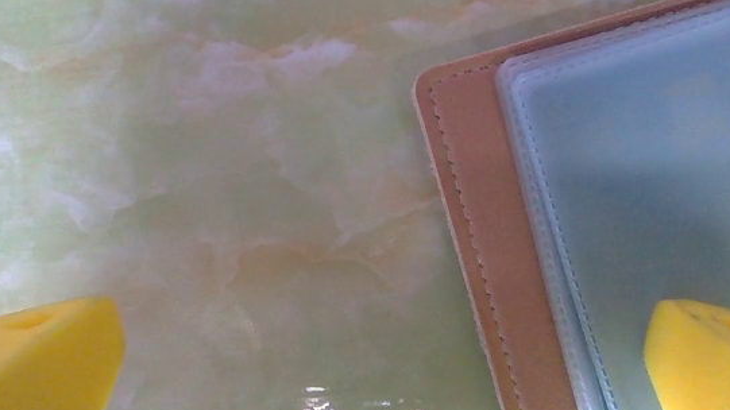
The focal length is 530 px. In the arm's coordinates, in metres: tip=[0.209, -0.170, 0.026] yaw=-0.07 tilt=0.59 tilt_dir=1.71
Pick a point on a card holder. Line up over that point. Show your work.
Card holder: pixel (660, 131)
Spot straight below the gripper: (392, 275)
Error right in the image ≈ 0.049 m
Error up in the image ≈ 0.030 m
Image right, in the arm's axes = (cos(yaw), sin(yaw)) = (cos(-0.07), sin(-0.07)) = (0.998, -0.070)
Image up, in the arm's axes = (-sin(yaw), cos(yaw)) = (0.070, 0.998)
Move = error right × image right + error up × image up = 0.049 × (0.998, -0.070) + 0.030 × (0.070, 0.998) = (0.051, 0.027) m
New position = tip + move = (0.209, -0.170) + (0.051, 0.027) = (0.260, -0.143) m
Distance to move = √(0.051² + 0.027²) = 0.058 m
Lined up already (within 0.02 m)? 0.058 ≥ 0.02, so no
